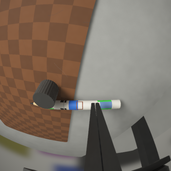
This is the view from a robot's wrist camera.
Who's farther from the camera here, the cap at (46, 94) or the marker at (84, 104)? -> the marker
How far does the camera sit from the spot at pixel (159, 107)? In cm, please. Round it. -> 131 centimeters
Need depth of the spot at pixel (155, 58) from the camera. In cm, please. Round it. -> 10 centimeters
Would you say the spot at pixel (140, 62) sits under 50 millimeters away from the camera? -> no
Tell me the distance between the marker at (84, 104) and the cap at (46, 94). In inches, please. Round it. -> 2 inches
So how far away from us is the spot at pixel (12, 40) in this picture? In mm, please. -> 78 millimeters
